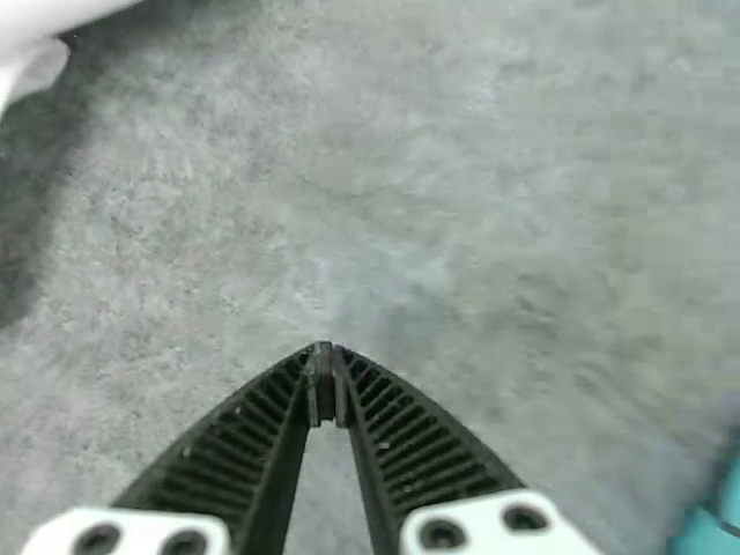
Input: What's the depth of point (149, 386) in this frame (cm)? Spell it out.
Output: fifteen centimetres
Input: Report the depth value at point (141, 353). (Unit: cm) Spell it out.
Output: fifteen centimetres
Input: How far away from the viewer does point (559, 375) sit (cm)? Spell it out.
Output: fifteen centimetres
Input: Guess how far point (602, 355) is from the lens. (Unit: cm) Spell it out.
Output: fifteen centimetres
Input: If I'm looking through this camera, how far away is point (176, 298) (cm)? Spell it out.
Output: fifteen centimetres
